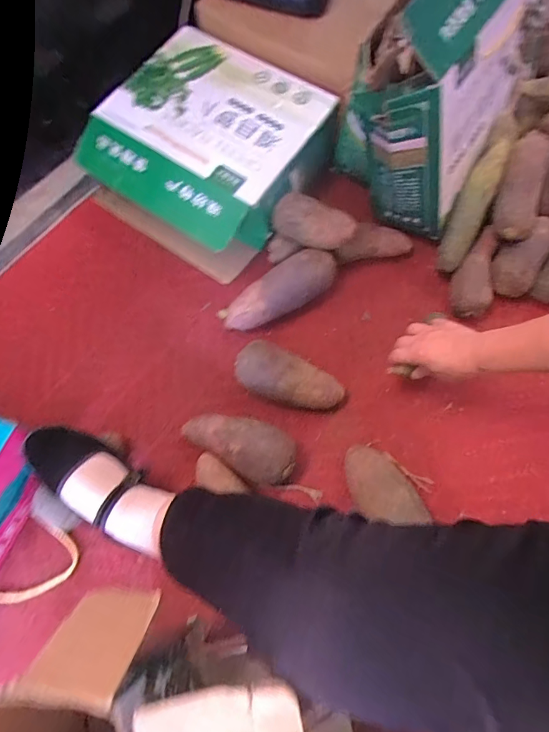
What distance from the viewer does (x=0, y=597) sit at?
1.914ft

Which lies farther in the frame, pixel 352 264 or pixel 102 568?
pixel 352 264

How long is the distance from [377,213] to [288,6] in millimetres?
494

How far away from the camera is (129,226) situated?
2.664 feet

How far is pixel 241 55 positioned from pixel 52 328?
1.991 ft

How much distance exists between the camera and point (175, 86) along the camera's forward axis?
749mm

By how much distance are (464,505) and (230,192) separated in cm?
60.6

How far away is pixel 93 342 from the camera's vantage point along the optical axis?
742 mm

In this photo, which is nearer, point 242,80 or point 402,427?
point 402,427

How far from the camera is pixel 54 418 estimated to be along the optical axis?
0.671 meters

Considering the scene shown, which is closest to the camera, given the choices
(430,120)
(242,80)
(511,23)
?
(430,120)

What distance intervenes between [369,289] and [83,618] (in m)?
0.627

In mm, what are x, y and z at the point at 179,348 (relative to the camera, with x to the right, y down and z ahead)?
(-164, -30, 727)

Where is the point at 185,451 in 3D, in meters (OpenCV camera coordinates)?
(-0.137, 0.132, 0.645)

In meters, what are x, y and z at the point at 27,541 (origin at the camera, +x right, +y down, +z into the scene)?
(-0.362, 0.258, 0.615)

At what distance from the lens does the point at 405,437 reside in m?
0.664

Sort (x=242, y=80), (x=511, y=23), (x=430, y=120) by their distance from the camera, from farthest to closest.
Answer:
(x=242, y=80), (x=511, y=23), (x=430, y=120)

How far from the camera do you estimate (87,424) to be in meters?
0.668

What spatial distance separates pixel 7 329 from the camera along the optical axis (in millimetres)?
750

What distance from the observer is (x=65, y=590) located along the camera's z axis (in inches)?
23.02

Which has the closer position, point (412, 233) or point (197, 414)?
point (197, 414)

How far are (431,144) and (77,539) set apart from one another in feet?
2.525

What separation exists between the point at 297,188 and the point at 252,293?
21.8 centimetres
